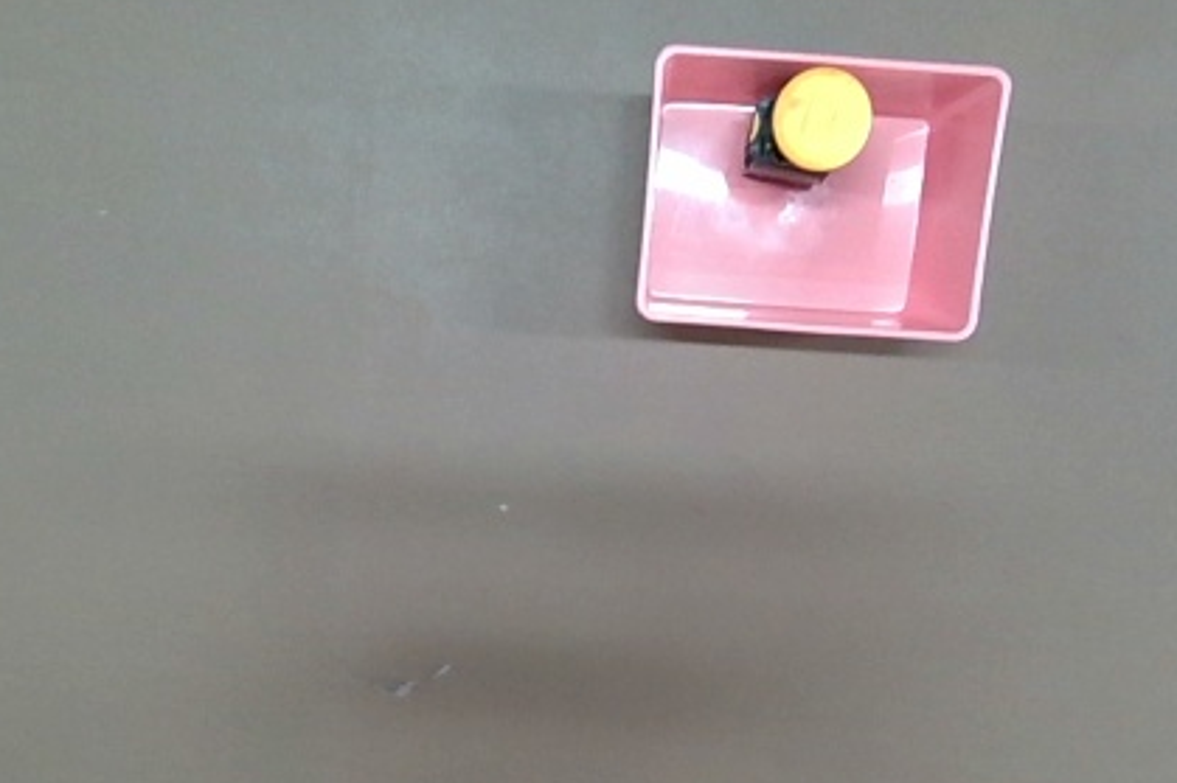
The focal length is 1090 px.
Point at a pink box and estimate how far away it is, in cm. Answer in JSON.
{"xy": [877, 251], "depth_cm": 52.0}
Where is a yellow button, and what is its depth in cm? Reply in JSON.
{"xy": [821, 110], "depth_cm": 43.4}
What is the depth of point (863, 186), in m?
0.513
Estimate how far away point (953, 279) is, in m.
0.483
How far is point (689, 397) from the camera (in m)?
0.539
